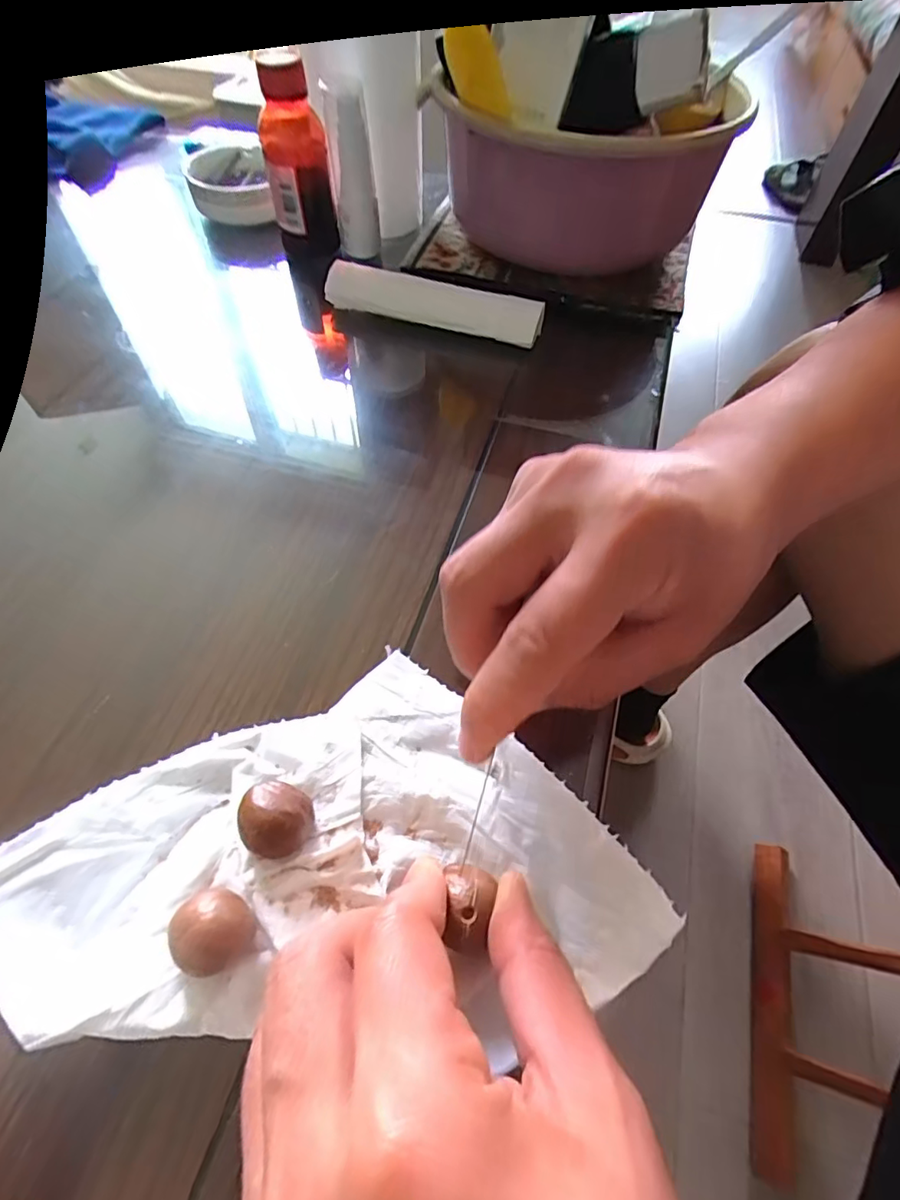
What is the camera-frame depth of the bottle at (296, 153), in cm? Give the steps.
Edges: (278, 47), (313, 260)
Actual span across the view ≈ 15.0 cm
Span in pixels = sqrt((313 - 278)^2 + (260 - 47)^2) = 216 px
Focal length ≈ 530 px
Distance = focal length * actual span / span in pixels = 530 * 15.0 / 216 = 36.8 cm
